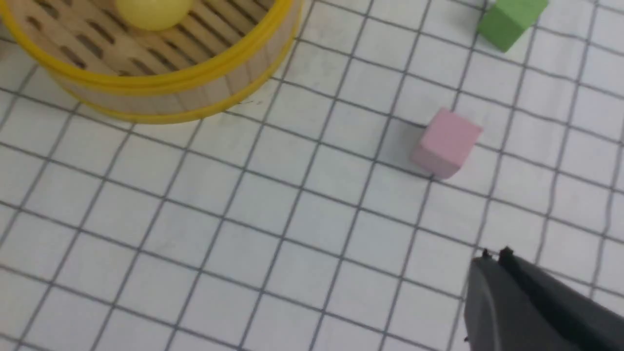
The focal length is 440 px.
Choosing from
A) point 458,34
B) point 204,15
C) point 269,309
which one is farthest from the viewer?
point 458,34

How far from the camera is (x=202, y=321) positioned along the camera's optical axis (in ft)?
1.036

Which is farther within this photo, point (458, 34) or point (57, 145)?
point (458, 34)

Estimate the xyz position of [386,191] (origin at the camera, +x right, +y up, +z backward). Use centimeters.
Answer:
(5.1, -0.6, -34.6)

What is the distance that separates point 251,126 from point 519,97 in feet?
0.734

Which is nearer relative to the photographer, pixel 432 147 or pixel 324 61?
pixel 432 147

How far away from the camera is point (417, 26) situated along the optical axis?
0.382 meters

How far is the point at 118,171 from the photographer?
0.341 m

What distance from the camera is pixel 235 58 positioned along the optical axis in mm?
305

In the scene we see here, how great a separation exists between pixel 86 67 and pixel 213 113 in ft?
0.319

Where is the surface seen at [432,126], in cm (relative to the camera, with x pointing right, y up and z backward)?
(8.2, 4.2, -32.5)

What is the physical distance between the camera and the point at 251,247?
331 millimetres

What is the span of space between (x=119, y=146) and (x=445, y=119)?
0.821 feet

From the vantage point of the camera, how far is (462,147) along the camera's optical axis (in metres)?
0.321

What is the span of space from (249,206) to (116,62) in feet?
0.486

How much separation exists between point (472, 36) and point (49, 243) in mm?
375

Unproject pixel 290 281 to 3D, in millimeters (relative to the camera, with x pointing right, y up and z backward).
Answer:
(-22, -72, -326)

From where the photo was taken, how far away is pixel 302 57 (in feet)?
1.220

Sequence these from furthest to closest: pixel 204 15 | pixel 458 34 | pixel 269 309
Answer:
pixel 458 34, pixel 204 15, pixel 269 309

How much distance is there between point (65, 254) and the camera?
324mm

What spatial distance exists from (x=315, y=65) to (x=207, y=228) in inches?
6.32

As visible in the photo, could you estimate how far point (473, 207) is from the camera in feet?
1.135

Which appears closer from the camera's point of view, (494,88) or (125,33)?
(125,33)
